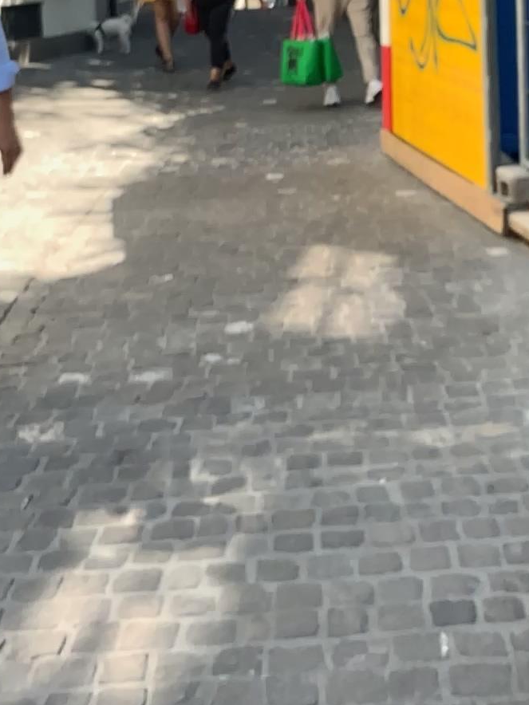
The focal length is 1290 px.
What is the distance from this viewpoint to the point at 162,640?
254 centimetres

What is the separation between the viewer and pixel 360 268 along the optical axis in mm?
4963

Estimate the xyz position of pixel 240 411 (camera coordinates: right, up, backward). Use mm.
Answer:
(-64, -162, -3621)

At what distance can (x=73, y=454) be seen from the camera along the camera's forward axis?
11.3 feet

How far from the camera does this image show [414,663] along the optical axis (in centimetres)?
238

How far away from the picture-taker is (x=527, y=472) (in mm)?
3101

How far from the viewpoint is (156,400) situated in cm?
376

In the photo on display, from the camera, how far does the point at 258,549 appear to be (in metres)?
2.84

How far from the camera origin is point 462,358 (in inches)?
154

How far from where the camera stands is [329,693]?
2.32 metres
